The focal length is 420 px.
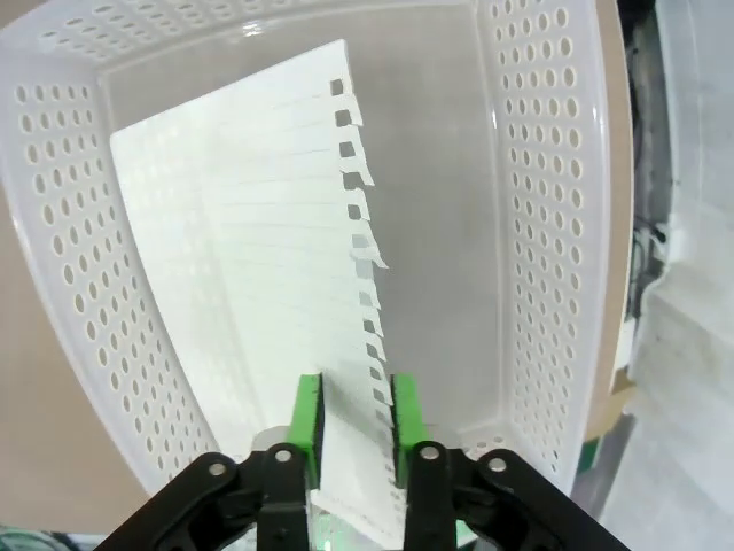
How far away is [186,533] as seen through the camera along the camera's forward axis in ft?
0.240

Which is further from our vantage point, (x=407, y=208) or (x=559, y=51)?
(x=407, y=208)

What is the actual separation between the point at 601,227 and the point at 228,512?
15.7 centimetres

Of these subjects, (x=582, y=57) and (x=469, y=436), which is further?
(x=469, y=436)

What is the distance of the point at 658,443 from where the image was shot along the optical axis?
3.848ft

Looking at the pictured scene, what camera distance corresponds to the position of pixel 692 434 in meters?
1.016

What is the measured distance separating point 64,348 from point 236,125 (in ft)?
0.340

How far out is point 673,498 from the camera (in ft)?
3.529

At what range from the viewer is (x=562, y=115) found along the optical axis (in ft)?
0.476

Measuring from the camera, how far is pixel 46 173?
0.117 m

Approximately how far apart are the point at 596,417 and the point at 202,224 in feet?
1.025

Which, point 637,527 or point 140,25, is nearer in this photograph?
point 140,25

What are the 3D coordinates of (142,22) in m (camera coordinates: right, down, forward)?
(-0.086, -0.101, 0.120)

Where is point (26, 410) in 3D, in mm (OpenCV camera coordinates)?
(-233, 85, 206)

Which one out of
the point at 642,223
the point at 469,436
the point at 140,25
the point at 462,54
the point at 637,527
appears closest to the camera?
the point at 140,25

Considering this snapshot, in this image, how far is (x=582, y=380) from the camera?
0.575ft

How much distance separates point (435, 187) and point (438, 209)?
1.1 centimetres

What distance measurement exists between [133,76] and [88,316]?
0.361ft

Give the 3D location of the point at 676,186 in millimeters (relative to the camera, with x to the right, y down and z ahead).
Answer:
(998, -323, 1067)

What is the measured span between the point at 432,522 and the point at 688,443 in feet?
4.946

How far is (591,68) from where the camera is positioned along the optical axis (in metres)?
0.122

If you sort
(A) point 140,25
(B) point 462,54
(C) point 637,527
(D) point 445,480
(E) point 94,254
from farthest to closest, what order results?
(C) point 637,527 → (B) point 462,54 → (E) point 94,254 → (A) point 140,25 → (D) point 445,480

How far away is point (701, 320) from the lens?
984mm
